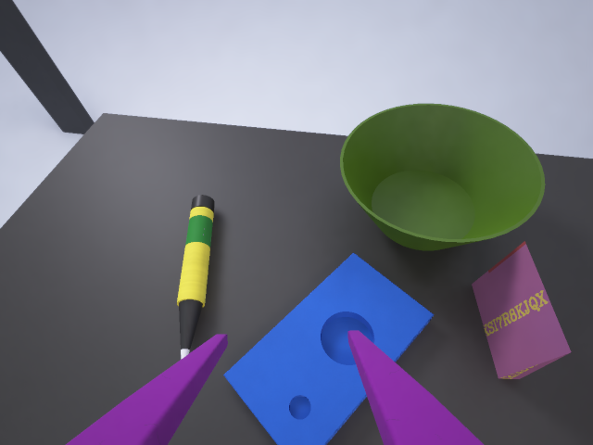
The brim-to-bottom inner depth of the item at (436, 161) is 0.043 m.
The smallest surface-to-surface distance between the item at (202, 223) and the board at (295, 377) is 0.024 m.
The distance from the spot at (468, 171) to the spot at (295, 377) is 0.186 m.
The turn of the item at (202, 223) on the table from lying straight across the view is 86 deg.
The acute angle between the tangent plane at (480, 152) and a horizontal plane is 63 deg.
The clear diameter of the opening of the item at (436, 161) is 0.116 m.
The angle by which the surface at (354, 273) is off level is 0 deg.
